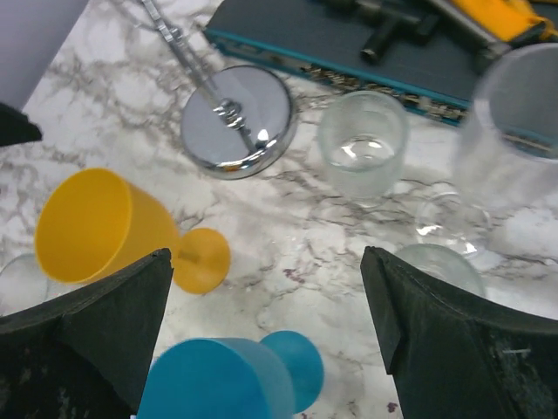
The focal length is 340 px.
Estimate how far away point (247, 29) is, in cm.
40.6
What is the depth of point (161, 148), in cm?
44.6
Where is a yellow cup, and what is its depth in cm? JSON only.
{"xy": [99, 224], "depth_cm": 27.4}
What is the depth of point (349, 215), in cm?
35.5
